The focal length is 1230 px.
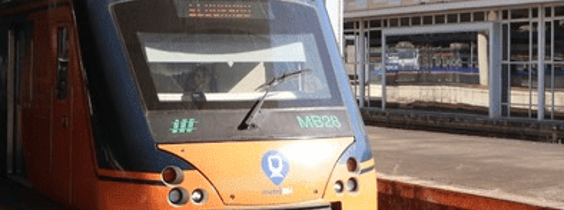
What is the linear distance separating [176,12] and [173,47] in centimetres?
27

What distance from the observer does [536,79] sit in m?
27.1

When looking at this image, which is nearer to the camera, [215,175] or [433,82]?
[215,175]

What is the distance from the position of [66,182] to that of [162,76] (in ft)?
4.15

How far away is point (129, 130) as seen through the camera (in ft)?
27.1

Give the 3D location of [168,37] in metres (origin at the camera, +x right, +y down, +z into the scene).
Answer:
(-0.79, -0.47, 8.64)

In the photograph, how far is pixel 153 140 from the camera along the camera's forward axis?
823 cm

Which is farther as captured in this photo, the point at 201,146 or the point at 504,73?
the point at 504,73

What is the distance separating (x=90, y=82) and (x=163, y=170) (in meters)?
0.89

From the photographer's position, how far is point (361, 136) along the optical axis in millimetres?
8855

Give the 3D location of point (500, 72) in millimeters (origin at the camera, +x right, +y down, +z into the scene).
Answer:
(5015, -757, 27915)

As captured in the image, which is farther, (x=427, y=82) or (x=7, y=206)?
(x=427, y=82)

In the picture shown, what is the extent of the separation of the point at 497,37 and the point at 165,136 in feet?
67.7

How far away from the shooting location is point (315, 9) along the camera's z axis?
9.13m

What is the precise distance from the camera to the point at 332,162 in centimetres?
852

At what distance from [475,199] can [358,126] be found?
3.34 meters

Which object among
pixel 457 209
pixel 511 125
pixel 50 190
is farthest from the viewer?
pixel 511 125

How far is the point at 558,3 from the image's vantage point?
2557 centimetres

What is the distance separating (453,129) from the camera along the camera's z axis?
2854 centimetres

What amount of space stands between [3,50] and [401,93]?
2099 centimetres

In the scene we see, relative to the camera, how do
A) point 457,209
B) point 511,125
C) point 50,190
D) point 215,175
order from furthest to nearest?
1. point 511,125
2. point 457,209
3. point 50,190
4. point 215,175

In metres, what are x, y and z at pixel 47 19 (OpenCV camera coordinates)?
(-1.78, -0.66, 9.49)

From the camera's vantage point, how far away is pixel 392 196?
13.3 meters
